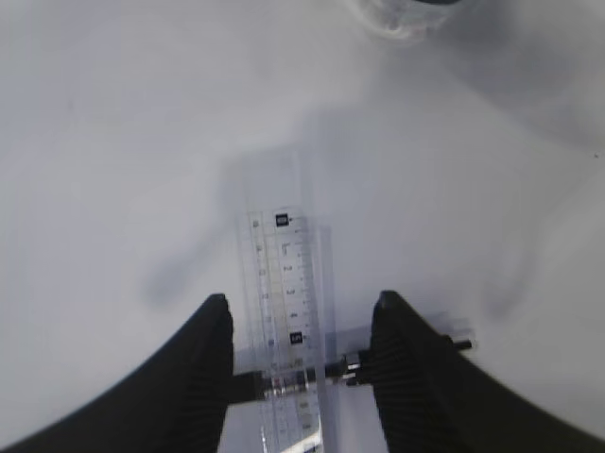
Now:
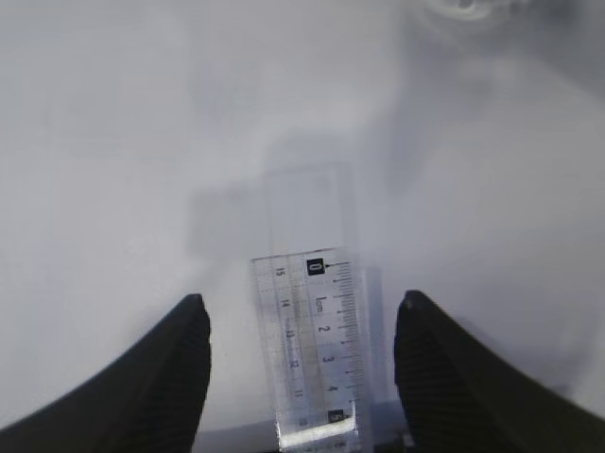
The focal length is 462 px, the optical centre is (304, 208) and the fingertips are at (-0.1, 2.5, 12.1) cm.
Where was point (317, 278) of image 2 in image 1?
[283, 229]
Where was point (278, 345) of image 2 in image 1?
[253, 282]
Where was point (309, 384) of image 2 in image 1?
[276, 312]
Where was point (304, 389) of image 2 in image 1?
[272, 316]
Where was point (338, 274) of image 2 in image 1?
[299, 226]
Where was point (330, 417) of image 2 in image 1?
[291, 338]
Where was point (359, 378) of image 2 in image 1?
[313, 307]
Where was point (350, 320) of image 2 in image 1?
[307, 261]
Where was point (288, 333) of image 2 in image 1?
[261, 272]
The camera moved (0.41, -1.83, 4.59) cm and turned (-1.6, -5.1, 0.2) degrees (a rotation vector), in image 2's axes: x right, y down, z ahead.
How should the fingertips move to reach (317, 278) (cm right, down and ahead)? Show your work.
Match in image 1: (283, 229)
Lens distortion: small
With the camera's turn undone = (283, 229) rotated by (1.6, 5.1, -0.2) degrees = (324, 216)
Shift in y = 216 - 278 = -62 px
Pixels from centre = 216 - 208 = 8 px
Depth = (focal length · move down - pixels from centre · move ahead) / shift = (462 · (-1.83) - 8 · 4.59) / (-62) = (-845.46 - 36.72) / (-62) = -882.18 / (-62) = 14.2 cm
Right of the camera = (x - centre x) · depth / focal length = (317 - 304) · 14.2 / 462 = 0.4 cm
Down from the camera = (y - centre y) · depth / focal length = (278 - 208) · 14.2 / 462 = 2.2 cm
From the fingertips = (right, down, depth) - fingertips = (0.4, 2.2, 14.2) - (-0.1, 2.5, 12.1) = (0.5, -0.3, 2.1) cm
If I closed now, would that point be between the fingertips? no
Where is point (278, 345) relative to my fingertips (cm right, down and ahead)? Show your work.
Match in image 1: (253, 282)
Lens distortion: small
With the camera's turn undone = (253, 282) rotated by (1.6, 5.1, -0.2) degrees = (295, 269)
Shift in y = 269 - 345 = -76 px
Pixels from centre = 269 - 208 = 61 px
Depth = (focal length · move down - pixels from centre · move ahead) / shift = (462 · (-1.83) - 61 · 4.59) / (-76) = (-845.46 - 279.99) / (-76) = -1125.45 / (-76) = 14.8 cm
Right of the camera = (x - centre x) · depth / focal length = (278 - 304) · 14.8 / 462 = -0.8 cm
Down from the camera = (y - centre y) · depth / focal length = (345 - 208) · 14.8 / 462 = 4.4 cm
From the fingertips = (right, down, depth) - fingertips = (-0.8, 4.4, 14.8) - (-0.1, 2.5, 12.1) = (-0.7, 1.9, 2.7) cm
If I closed now, would that point be between the fingertips? no
